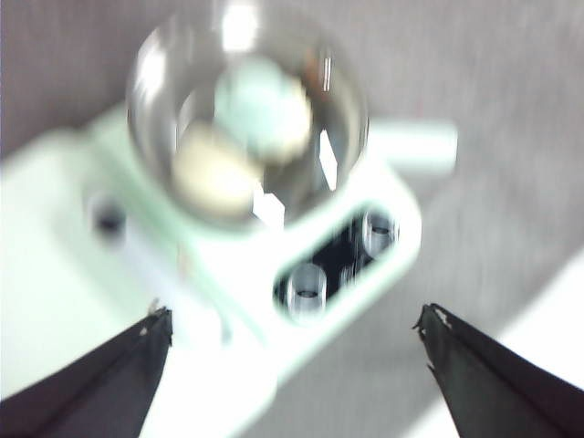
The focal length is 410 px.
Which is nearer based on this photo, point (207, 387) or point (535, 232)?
point (207, 387)

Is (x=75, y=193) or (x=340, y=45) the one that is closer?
(x=75, y=193)

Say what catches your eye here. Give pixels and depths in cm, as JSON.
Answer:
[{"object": "steamer", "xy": [247, 119], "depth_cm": 23.7}]

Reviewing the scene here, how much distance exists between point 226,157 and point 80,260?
12.8 cm

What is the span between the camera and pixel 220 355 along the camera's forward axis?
0.301m

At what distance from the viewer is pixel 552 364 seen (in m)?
0.441

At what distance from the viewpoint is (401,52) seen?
18.12 inches

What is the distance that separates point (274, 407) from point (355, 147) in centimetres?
25.6

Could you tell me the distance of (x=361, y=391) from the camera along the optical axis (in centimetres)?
40.4

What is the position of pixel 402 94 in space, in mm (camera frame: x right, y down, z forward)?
(113, -137, 454)

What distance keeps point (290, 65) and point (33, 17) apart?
29.0 centimetres

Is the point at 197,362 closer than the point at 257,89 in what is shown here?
No

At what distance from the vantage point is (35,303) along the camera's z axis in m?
0.286

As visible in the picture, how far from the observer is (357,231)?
359 millimetres

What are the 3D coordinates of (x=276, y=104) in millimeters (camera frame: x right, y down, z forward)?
(-13, -67, 241)

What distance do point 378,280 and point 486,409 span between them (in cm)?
27.7

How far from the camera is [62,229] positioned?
0.294 meters

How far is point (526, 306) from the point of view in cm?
44.6
